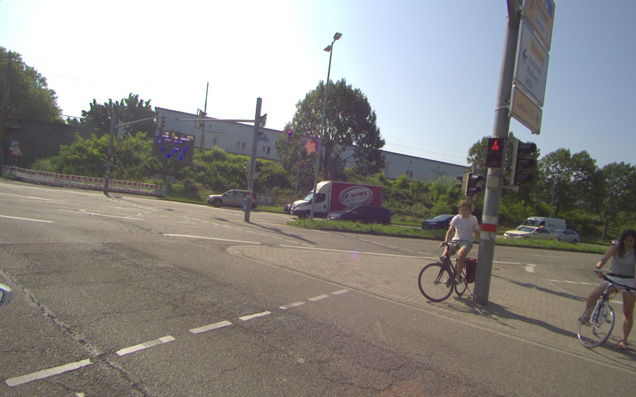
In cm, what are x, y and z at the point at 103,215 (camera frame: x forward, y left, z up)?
(1228, 810, -31)

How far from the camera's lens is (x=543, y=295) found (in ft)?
27.0

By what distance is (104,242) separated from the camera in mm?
7363

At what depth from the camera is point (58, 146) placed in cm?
3662

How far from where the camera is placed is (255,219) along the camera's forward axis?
1938cm

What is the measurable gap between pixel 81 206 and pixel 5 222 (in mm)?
6569

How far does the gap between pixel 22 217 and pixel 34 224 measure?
1570 millimetres

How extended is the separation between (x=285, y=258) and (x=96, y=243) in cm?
424

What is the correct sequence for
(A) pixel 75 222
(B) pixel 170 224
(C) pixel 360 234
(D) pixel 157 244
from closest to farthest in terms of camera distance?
(D) pixel 157 244, (A) pixel 75 222, (B) pixel 170 224, (C) pixel 360 234

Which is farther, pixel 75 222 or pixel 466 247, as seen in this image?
pixel 75 222

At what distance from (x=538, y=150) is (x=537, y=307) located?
3152 millimetres

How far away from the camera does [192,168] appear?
120 feet

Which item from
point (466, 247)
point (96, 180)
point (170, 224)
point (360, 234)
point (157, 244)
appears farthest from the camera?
point (96, 180)

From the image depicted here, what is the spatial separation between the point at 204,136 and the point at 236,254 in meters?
66.0

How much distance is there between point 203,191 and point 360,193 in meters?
17.4

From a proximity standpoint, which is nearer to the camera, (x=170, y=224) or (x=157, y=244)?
(x=157, y=244)

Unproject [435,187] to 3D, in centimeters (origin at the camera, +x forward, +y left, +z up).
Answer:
(4863, -1727, 281)

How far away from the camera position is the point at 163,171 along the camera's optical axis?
33.7 m

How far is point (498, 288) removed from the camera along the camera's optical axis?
8439 millimetres

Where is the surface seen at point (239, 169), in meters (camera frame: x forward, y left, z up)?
(38.56, 9.45, 4.34)

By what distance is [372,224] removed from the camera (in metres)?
19.0

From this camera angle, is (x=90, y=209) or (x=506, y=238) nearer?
(x=90, y=209)

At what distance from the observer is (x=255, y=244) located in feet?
33.3
